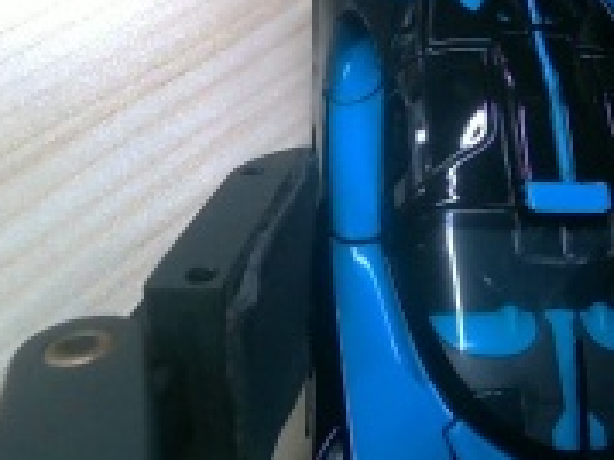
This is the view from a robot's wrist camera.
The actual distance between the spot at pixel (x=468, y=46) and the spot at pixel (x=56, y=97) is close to 8.2 centimeters.
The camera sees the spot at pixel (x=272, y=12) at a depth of 15.4 centimeters.
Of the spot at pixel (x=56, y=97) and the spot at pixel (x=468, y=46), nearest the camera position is the spot at pixel (x=468, y=46).
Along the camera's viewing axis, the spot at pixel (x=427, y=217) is 8.6 centimeters out.
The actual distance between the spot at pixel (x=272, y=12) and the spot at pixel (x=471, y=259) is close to 8.9 centimeters.
